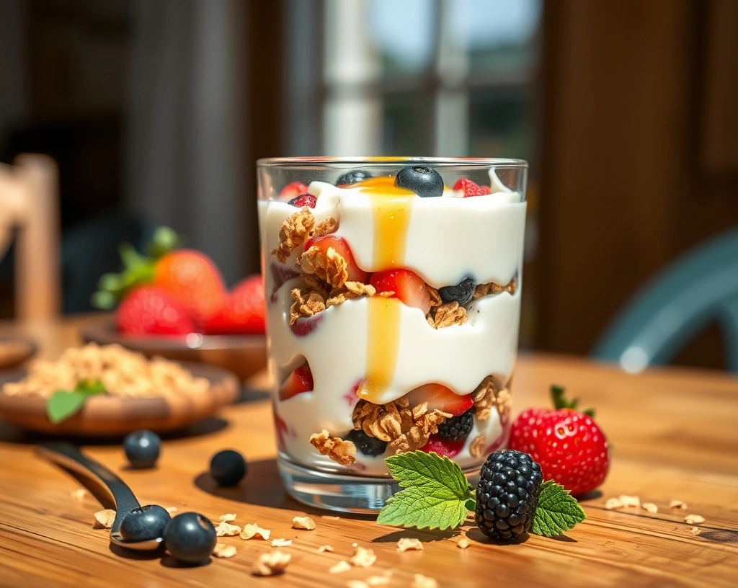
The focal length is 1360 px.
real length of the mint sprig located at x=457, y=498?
5.2 cm

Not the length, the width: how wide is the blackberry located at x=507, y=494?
1.6 cm

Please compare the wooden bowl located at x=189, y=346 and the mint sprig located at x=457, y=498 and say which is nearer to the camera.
the mint sprig

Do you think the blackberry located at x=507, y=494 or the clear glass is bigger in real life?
the clear glass

